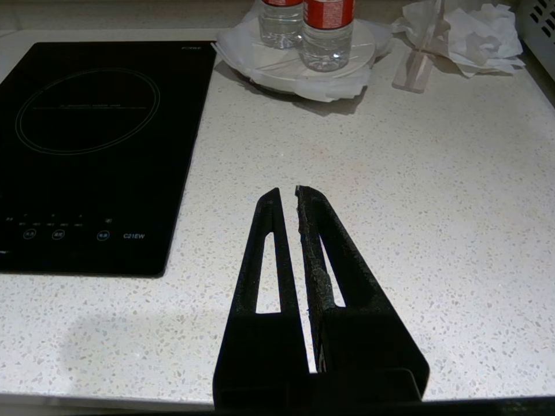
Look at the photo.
Query: checking depth order, the surface at (337,21) or the surface at (63,68) nearer the camera?
Result: Going with the surface at (337,21).
Query: Could you tell me how far apart the surface at (545,372) and the surface at (207,199) really are? Use centimeters.
Result: Approximately 33.1 cm.
Query: how far away is the surface at (468,86) from the camera in this shot
Use centimeters.
Result: Depth: 52.4 cm.
Query: ok so the surface at (207,199) and the surface at (545,372), which one is further away from the camera in this shot
Result: The surface at (207,199).
Query: State how much farther from the camera the surface at (315,152) is than the surface at (487,390). Use centimeters.
Result: By about 15.8 cm.
Query: What's the straight distance from the surface at (468,86) over to the surface at (487,390)? Use centimeters.
Result: 40.3 cm or so.
Query: Give an estimate of the distance between the surface at (337,21) and the surface at (63,68). Use centimeters.
Result: 40.9 cm or so.
